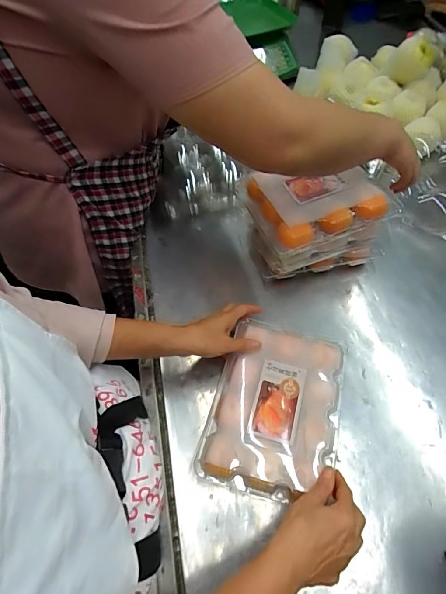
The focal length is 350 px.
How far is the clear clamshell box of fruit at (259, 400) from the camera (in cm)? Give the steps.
Edges: (298, 334), (252, 494)
Physical size ~ 23.0 cm
Size in the image = sqrt((298 - 252)**2 + (494 - 334)**2) = 166 px
Depth = focal length * physical size / size in the image = 350 * 23.0 / 166 = 48.5 cm
